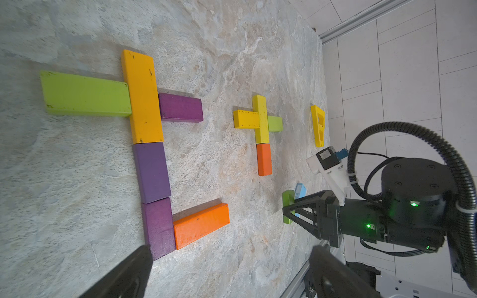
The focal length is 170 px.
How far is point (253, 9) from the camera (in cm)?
35.1
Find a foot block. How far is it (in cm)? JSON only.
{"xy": [197, 225], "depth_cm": 21.5}
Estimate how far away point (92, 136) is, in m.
0.16
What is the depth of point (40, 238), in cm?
13.1
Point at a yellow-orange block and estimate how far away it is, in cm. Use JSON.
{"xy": [138, 63], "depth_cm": 17.5}
